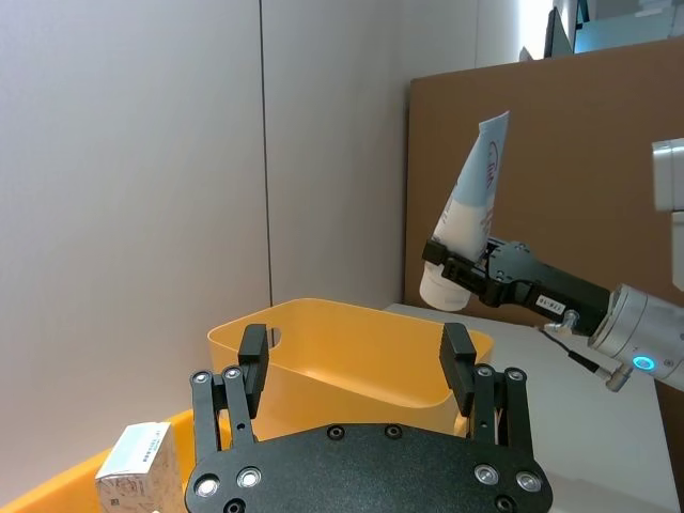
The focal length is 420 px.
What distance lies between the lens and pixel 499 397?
0.505ft

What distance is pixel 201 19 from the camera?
0.479 metres

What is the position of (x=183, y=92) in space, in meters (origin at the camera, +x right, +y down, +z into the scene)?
(-0.177, -0.187, 0.470)

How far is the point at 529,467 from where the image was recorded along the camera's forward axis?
12.2 centimetres

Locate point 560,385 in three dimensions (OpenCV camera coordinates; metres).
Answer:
(0.329, 0.189, 0.625)

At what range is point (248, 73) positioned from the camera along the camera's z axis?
547mm

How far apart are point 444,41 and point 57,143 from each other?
38.17 inches

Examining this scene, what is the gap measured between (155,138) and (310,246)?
31.5 cm

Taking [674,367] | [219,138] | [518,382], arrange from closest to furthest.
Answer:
[518,382], [674,367], [219,138]

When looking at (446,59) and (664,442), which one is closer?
(664,442)

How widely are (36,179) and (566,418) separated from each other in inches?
25.54

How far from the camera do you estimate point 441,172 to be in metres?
0.904

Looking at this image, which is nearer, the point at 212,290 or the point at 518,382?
the point at 518,382

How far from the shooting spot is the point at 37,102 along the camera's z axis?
1.160 ft

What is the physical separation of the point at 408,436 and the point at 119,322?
39.8cm

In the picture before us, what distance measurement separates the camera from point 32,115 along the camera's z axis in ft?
1.152

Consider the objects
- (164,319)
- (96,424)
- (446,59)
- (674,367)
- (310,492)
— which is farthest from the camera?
(446,59)

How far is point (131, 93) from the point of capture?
0.421 m

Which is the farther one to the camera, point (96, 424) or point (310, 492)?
point (96, 424)

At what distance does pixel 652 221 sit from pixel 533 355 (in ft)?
0.997

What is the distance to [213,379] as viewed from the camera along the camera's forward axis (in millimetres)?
160

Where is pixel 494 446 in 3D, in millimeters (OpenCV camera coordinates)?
(47, 58, 128)

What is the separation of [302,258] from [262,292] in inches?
4.05
